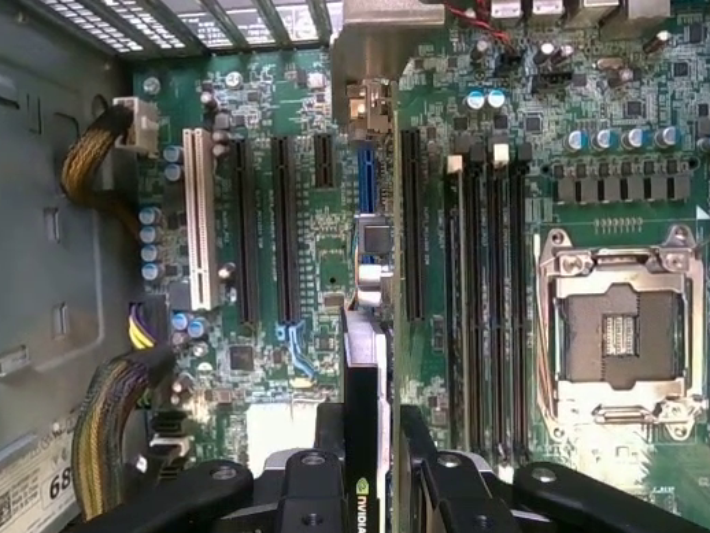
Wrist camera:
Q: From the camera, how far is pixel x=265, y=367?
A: 26.9 centimetres
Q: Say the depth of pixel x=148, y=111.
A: 25.1 centimetres
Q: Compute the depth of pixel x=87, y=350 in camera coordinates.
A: 22.9 centimetres
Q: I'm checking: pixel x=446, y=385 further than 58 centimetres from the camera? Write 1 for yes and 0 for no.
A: 0
